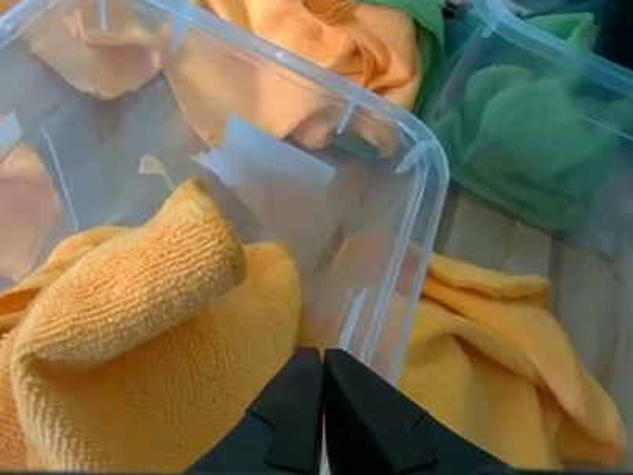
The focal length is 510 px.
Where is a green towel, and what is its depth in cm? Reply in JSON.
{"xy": [528, 134], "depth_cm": 36.5}
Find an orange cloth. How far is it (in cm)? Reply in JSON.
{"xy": [99, 370], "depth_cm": 14.2}
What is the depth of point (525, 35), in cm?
29.7
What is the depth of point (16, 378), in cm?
13.1
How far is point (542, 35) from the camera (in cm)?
29.6
